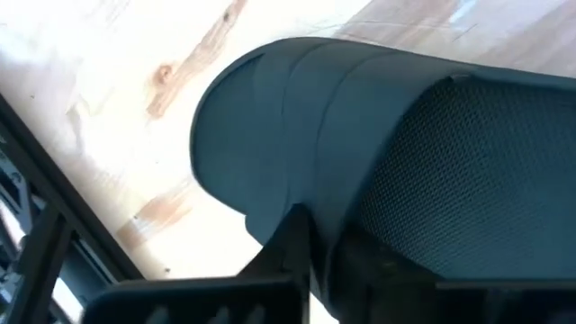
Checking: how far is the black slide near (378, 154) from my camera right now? 8.1 centimeters
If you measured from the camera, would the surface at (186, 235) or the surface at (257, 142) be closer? the surface at (257, 142)
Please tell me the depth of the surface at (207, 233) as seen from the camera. 20.7 centimeters
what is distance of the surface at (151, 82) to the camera 18.1 centimeters
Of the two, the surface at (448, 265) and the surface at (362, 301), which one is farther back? the surface at (448, 265)
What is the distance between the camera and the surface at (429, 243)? 12.1 centimeters
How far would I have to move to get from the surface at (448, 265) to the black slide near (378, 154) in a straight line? 7.3 centimeters
